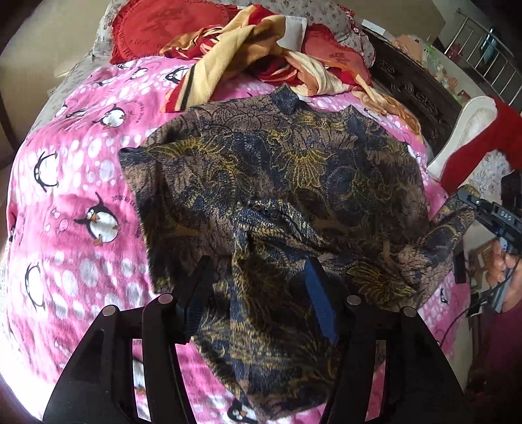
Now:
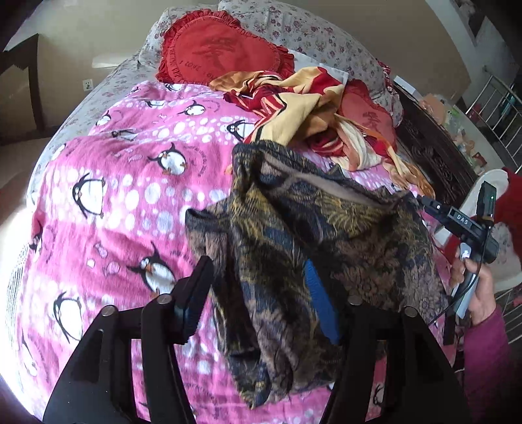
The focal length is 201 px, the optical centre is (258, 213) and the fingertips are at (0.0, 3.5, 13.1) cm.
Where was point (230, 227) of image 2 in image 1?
[159, 155]
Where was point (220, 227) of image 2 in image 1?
[149, 155]
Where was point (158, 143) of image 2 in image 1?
[103, 108]
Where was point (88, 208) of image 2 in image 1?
[47, 182]
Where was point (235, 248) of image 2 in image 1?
[166, 173]
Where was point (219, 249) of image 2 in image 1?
[147, 175]
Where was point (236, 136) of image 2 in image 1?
[174, 81]
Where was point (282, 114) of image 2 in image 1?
[213, 48]
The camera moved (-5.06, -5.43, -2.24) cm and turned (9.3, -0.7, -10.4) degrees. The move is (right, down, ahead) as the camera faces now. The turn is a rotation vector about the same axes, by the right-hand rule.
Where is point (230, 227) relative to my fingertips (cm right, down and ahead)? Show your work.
Same point in image 1: (159, 155)
Lens distortion: too large to triangulate
Depth ≈ 18.9 cm
Right of the camera = (x - centre x) * depth / focal length = (230 - 258) * 18.9 / 201 = -2.6 cm
Down from the camera = (y - centre y) * depth / focal length = (227 - 213) * 18.9 / 201 = 1.3 cm
Offset = (right, down, depth) - fingertips = (-2.6, 1.3, 18.9) - (0.0, 3.5, 13.1) = (-2.6, -2.2, 5.8) cm
Between the fingers? no
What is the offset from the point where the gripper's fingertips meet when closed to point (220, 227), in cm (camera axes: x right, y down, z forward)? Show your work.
Same point in image 1: (149, 155)
Lens distortion: too large to triangulate
Depth ≈ 18.5 cm
Right of the camera = (x - centre x) * depth / focal length = (220 - 258) * 18.5 / 201 = -3.5 cm
Down from the camera = (y - centre y) * depth / focal length = (227 - 213) * 18.5 / 201 = 1.3 cm
Offset = (right, down, depth) - fingertips = (-3.5, 1.3, 18.5) - (0.0, 3.5, 13.1) = (-3.5, -2.2, 5.4) cm
Between the fingers? no
